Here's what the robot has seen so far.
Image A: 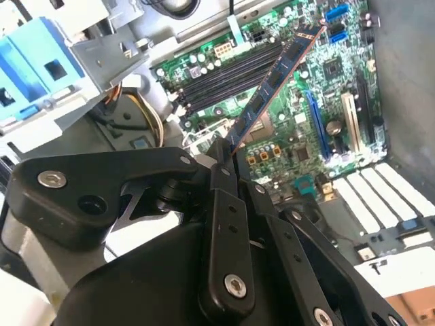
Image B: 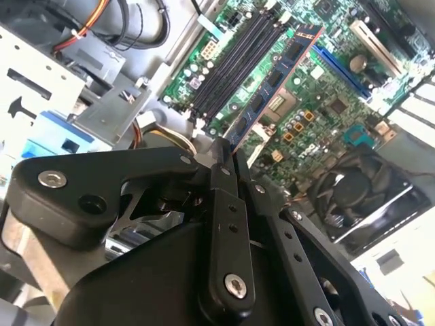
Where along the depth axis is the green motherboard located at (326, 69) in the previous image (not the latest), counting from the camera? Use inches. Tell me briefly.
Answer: Somewhere near 12.6 inches.
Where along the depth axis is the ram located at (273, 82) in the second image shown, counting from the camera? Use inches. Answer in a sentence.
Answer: That's 5.6 inches.
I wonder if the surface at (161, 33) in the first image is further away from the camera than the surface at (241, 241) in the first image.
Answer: Yes
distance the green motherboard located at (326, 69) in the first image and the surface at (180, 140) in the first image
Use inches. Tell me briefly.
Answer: Around 8.0 inches, point to point.
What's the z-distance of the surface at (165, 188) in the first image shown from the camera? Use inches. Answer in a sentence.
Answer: The camera is 4.1 inches from the surface at (165, 188) in the first image shown.
